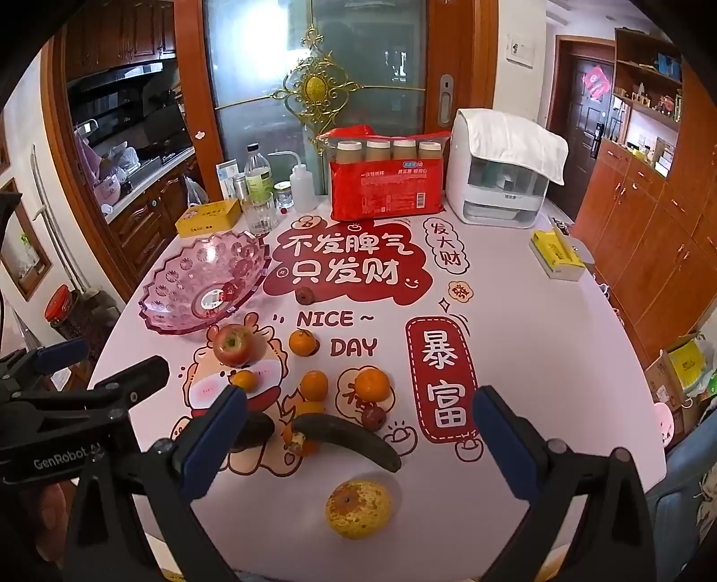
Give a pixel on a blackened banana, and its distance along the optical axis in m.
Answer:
(350, 439), 0.288 m

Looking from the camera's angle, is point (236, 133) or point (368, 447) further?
point (236, 133)

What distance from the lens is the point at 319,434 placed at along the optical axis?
0.27 m

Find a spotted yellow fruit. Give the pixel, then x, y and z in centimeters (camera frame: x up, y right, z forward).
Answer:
(359,508), at (-19.5, 0.0, 21.5)

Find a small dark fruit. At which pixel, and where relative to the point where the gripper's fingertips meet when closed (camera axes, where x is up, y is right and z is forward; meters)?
(374, 417), offset (-0.096, 0.017, 0.184)

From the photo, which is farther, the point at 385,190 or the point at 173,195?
the point at 173,195

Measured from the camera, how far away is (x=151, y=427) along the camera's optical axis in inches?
12.09

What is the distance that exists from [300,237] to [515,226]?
1.875 ft

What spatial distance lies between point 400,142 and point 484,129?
198mm

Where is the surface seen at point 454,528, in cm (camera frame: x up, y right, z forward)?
(-26.1, 11.2, 23.3)

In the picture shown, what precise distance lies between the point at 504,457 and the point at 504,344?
38.0 centimetres

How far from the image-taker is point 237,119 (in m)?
0.60

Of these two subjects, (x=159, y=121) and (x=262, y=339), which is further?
(x=159, y=121)

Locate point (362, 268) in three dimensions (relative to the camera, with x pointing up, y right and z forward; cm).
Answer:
(7.8, 0.6, 53.6)

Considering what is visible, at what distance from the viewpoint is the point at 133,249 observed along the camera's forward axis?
3.701 feet

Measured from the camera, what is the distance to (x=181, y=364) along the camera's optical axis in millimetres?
389

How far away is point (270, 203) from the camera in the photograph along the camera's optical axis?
0.62 meters

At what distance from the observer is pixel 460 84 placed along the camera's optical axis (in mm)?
515

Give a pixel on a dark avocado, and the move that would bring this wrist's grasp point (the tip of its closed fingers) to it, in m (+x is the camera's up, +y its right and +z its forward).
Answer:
(256, 431), offset (-0.111, -0.126, 0.161)

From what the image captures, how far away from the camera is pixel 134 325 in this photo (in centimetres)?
44.5

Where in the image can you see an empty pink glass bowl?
[206,287]

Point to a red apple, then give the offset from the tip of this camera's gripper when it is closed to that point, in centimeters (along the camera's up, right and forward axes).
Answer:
[233,344], offset (-1.5, -18.4, 23.7)

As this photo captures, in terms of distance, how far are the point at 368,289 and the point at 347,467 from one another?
307mm
